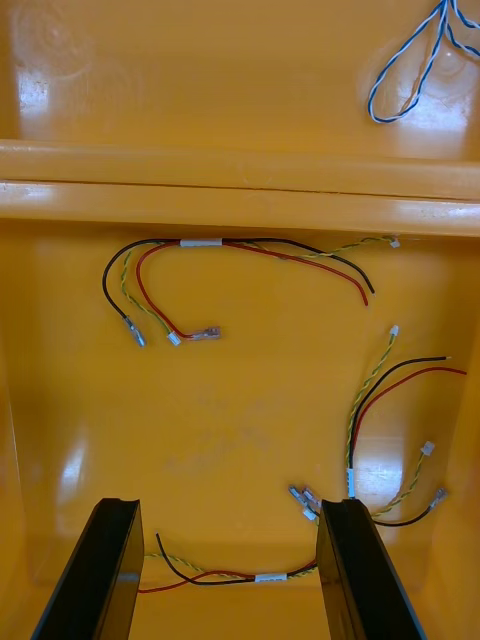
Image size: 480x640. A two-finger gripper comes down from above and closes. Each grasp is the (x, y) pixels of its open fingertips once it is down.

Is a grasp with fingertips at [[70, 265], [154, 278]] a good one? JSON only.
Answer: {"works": true}

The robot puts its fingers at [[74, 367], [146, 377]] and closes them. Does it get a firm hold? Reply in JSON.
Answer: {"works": false, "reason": "misses"}

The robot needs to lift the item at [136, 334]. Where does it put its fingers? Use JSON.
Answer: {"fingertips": [[86, 293], [145, 295]]}

